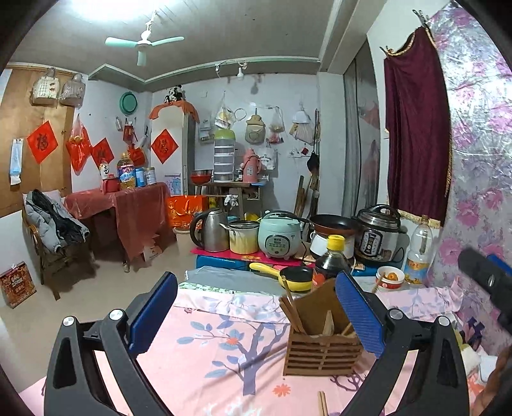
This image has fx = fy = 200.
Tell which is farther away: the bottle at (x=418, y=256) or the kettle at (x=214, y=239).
The kettle
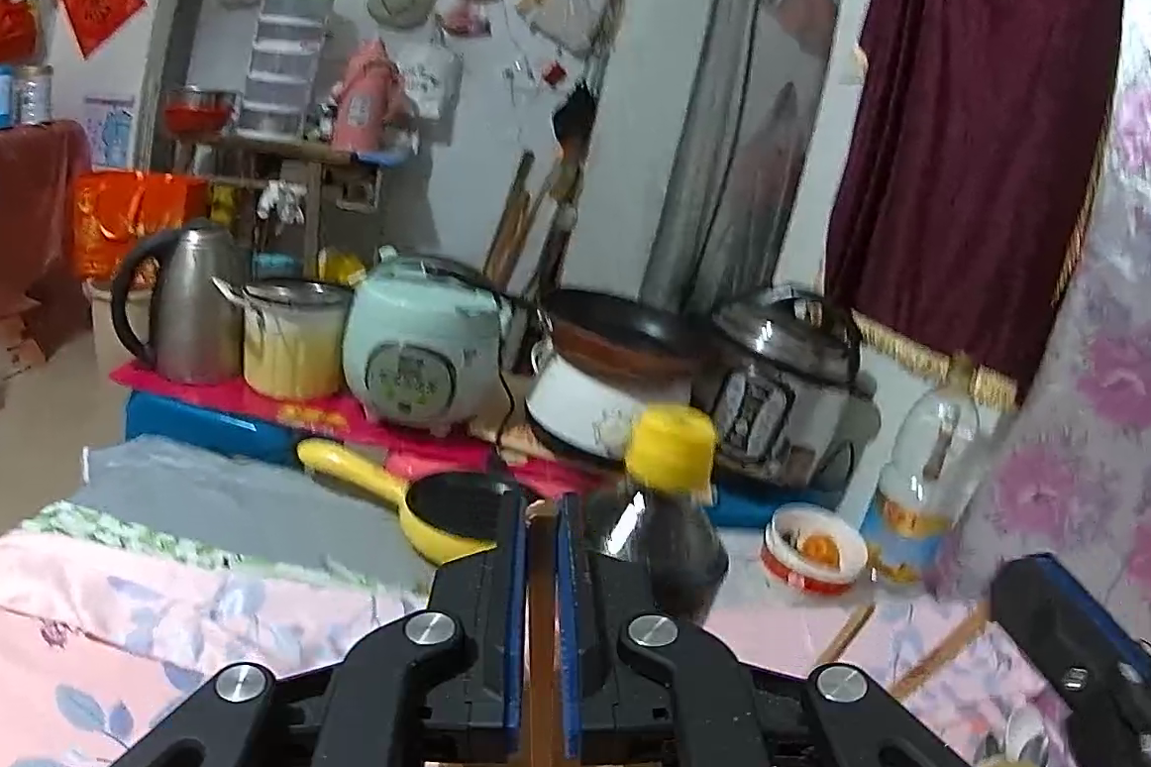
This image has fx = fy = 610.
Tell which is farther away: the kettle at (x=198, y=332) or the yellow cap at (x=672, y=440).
The kettle
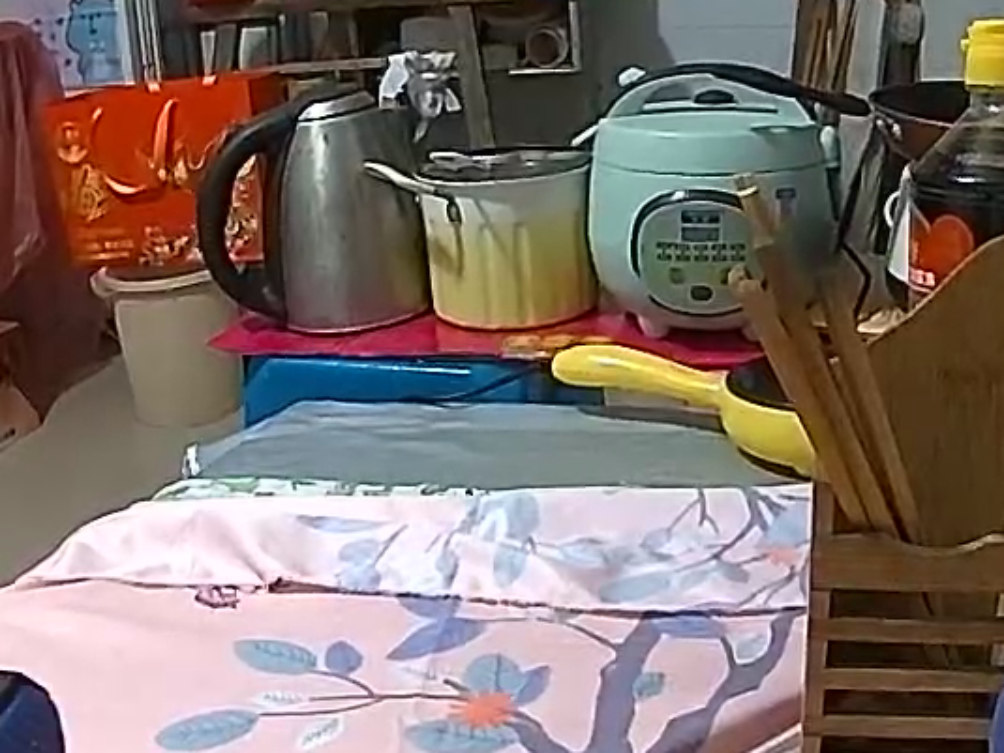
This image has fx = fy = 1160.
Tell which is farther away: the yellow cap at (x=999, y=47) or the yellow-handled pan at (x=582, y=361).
The yellow-handled pan
